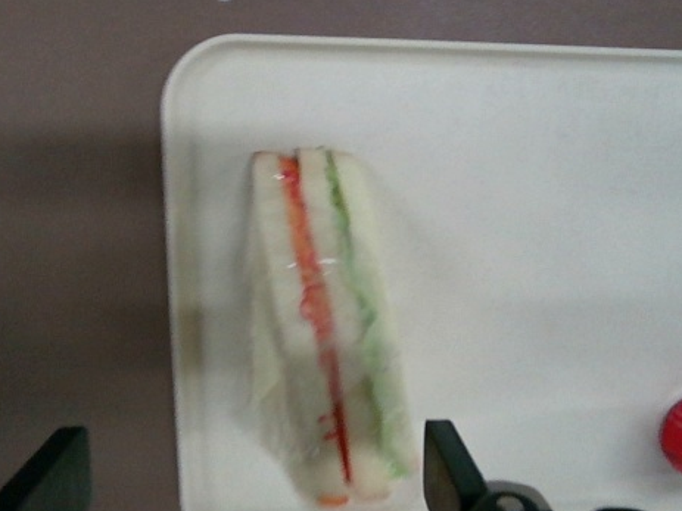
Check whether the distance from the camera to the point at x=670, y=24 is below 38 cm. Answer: Yes.
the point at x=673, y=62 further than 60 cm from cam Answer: No.
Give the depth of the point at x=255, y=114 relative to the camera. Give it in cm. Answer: 26.5 cm.
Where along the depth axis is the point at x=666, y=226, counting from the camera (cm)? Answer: 29.2 cm.
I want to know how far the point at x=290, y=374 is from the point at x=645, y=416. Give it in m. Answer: 0.221 m.
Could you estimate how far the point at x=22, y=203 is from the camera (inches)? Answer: 10.6 in.
